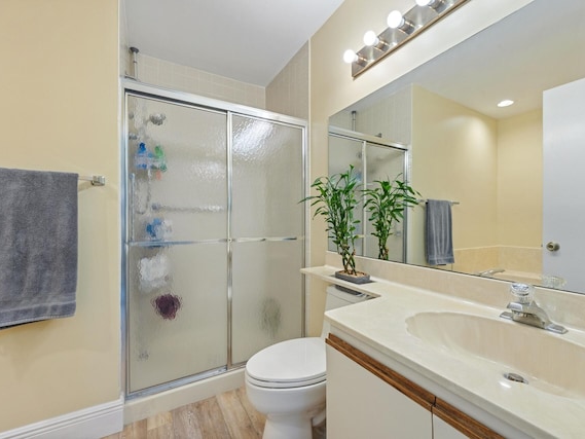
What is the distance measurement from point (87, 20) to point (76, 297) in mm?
1381

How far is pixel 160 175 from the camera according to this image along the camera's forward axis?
168 centimetres

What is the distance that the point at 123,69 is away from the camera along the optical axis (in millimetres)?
1787

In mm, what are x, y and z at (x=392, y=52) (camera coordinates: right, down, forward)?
(507, -839, 1318)

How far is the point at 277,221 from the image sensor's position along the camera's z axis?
81.0 inches

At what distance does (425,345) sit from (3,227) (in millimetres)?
1706

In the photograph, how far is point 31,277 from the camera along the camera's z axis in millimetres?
1271

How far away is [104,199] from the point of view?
4.71 ft

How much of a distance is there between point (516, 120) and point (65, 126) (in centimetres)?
194

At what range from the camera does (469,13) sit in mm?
998

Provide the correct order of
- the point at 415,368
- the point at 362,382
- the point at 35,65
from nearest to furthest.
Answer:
1. the point at 415,368
2. the point at 362,382
3. the point at 35,65

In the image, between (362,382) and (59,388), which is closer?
(362,382)

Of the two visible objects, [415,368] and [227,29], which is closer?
[415,368]

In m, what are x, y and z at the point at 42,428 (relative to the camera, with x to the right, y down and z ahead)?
(-1.16, 0.98, 1.32)

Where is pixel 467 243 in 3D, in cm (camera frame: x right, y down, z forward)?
(71, 10, 105)

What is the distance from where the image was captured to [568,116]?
2.53 feet

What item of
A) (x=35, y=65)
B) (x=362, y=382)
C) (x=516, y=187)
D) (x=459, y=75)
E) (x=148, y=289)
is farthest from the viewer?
(x=148, y=289)

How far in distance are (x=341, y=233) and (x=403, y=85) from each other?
0.80 meters

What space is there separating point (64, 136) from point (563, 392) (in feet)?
6.86

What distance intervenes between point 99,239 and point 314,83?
1695mm

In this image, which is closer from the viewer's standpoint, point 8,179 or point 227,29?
point 8,179

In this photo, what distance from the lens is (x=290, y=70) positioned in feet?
7.54

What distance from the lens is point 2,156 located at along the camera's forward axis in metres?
1.26
